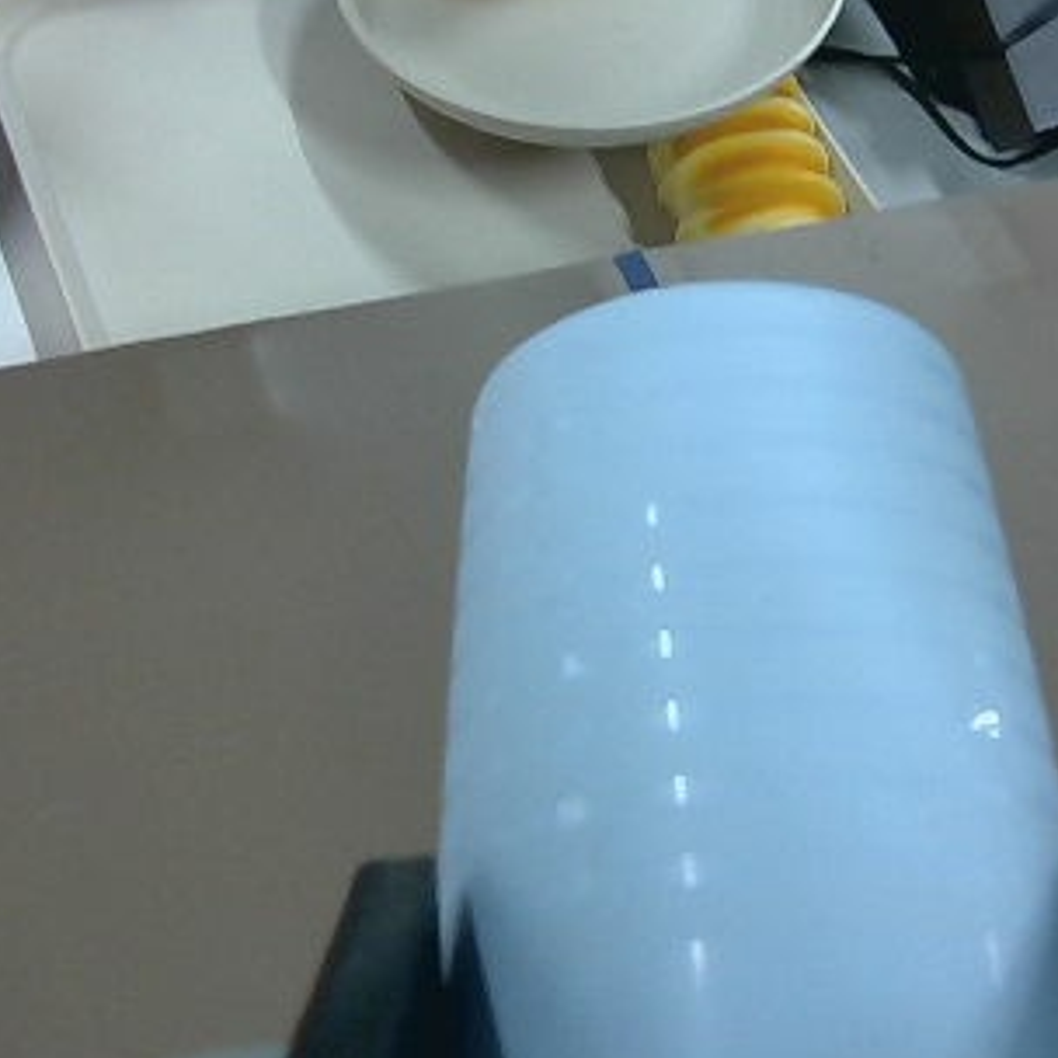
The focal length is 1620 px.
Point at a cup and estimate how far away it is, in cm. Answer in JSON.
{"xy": [760, 875], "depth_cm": 13.0}
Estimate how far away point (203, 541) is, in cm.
40.7
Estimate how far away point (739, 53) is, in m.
0.610
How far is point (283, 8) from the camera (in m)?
0.626
